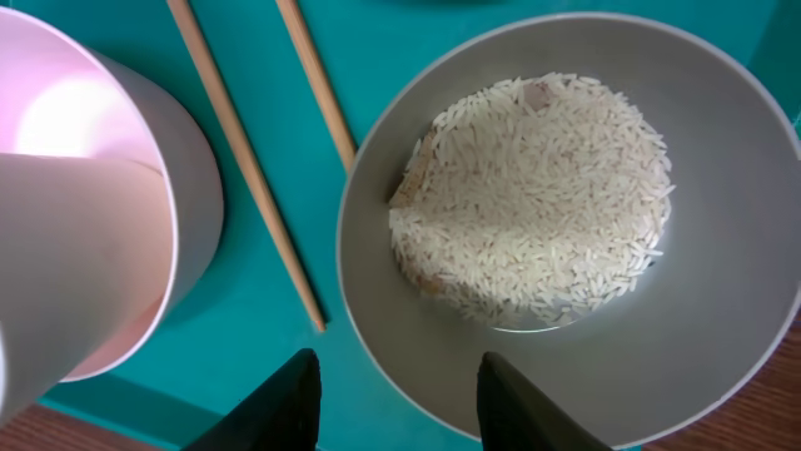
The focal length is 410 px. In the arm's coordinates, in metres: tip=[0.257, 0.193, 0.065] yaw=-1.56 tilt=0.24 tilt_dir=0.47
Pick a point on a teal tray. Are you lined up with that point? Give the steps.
Teal tray: at (238, 327)
Where the gripper would land: (411, 296)
Offset right in the image ≈ -0.079 m
Offset up in the image ≈ -0.029 m
Image right, in the arm's axes = (cos(yaw), sin(yaw)) = (cos(-1.56), sin(-1.56)) = (0.011, -1.000)
Image up, in the arm's axes = (-sin(yaw), cos(yaw)) = (1.000, 0.011)
Move = offset right × image right + offset up × image up = -0.079 × (0.011, -1.000) + (-0.029) × (1.000, 0.011) = (-0.030, 0.079) m
New position = tip + move = (0.257, 0.193) + (-0.030, 0.079) = (0.227, 0.272) m
Distance to move = √((-0.030)² + 0.079²) = 0.085 m
Lined up (within 0.02 m)? 0.085 ≥ 0.02, so no
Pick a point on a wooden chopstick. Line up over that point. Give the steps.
Wooden chopstick: at (270, 219)
Where the gripper would land: (411, 296)
Offset right in the image ≈ -0.059 m
Offset up in the image ≈ 0.022 m
Image right, in the arm's axes = (cos(yaw), sin(yaw)) = (cos(-1.56), sin(-1.56)) = (0.011, -1.000)
Image up, in the arm's axes = (-sin(yaw), cos(yaw)) = (1.000, 0.011)
Move = offset right × image right + offset up × image up = -0.059 × (0.011, -1.000) + 0.022 × (1.000, 0.011) = (0.021, 0.059) m
New position = tip + move = (0.257, 0.193) + (0.021, 0.059) = (0.278, 0.252) m
Distance to move = √(0.021² + 0.059²) = 0.063 m
Already lined up (within 0.02 m)? 0.063 ≥ 0.02, so no
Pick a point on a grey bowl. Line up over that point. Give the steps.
Grey bowl: at (641, 367)
Where the gripper would land: (411, 296)
Offset right in the image ≈ 0.071 m
Offset up in the image ≈ -0.014 m
Image right, in the arm's axes = (cos(yaw), sin(yaw)) = (cos(-1.56), sin(-1.56)) = (0.011, -1.000)
Image up, in the arm's axes = (-sin(yaw), cos(yaw)) = (1.000, 0.011)
Move = offset right × image right + offset up × image up = 0.071 × (0.011, -1.000) + (-0.014) × (1.000, 0.011) = (-0.013, -0.071) m
New position = tip + move = (0.257, 0.193) + (-0.013, -0.071) = (0.244, 0.122) m
Distance to move = √((-0.013)² + (-0.071)²) = 0.072 m
Already lined up (within 0.02 m)? 0.072 ≥ 0.02, so no
